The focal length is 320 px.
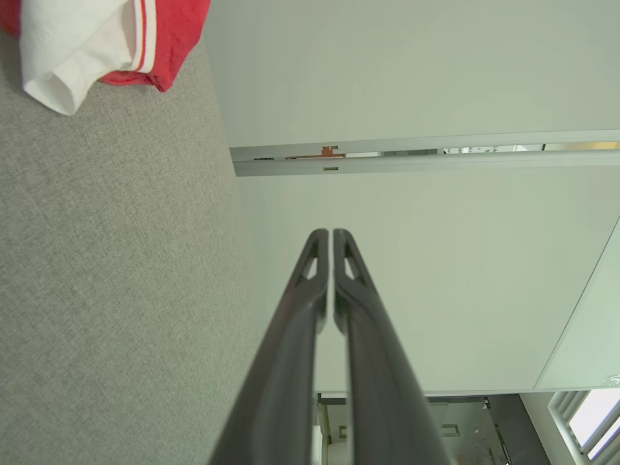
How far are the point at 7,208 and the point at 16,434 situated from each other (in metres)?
0.10

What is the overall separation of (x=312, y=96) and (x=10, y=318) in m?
0.62

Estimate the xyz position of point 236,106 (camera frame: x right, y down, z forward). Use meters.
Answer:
(-0.159, -0.275, 0.676)

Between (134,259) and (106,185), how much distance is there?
0.05m

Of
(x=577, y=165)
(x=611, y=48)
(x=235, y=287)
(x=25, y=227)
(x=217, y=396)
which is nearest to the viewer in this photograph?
(x=25, y=227)

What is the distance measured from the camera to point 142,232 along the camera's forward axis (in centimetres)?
22.2

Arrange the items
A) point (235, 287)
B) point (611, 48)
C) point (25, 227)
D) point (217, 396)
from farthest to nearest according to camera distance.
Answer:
point (611, 48) > point (235, 287) > point (217, 396) > point (25, 227)

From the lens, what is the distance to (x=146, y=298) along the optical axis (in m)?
0.23

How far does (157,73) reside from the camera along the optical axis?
0.20m

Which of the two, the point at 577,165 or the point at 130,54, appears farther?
the point at 577,165

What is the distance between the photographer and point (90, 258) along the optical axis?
0.18 meters

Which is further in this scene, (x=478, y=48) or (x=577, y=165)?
(x=577, y=165)

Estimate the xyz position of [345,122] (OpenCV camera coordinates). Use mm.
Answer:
(78, -241, 675)

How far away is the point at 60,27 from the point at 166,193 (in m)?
0.14

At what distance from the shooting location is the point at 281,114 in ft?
2.22

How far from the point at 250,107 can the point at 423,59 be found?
0.37 m

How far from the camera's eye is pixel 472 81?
23.85 inches

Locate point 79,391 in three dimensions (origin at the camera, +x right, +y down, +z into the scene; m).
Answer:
(-0.128, 0.088, 0.175)

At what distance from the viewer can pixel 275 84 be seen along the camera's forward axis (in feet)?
2.12

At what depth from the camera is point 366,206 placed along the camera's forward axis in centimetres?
77.9

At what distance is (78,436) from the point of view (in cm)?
17.4

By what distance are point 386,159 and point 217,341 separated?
1.787ft

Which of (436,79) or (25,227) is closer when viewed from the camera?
(25,227)
